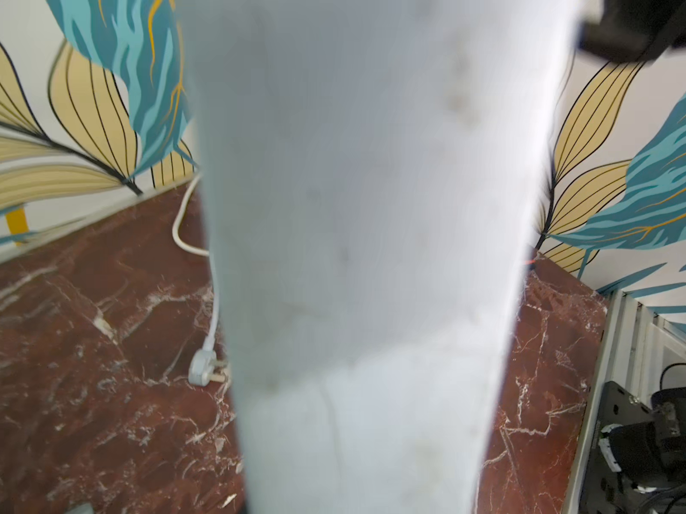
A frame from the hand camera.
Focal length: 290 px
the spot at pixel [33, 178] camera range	38.9 centimetres
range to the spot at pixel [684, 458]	29.4 centimetres
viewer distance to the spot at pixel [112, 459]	29.7 centimetres
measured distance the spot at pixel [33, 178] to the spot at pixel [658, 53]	62.3 centimetres
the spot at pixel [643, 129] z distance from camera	43.9 centimetres
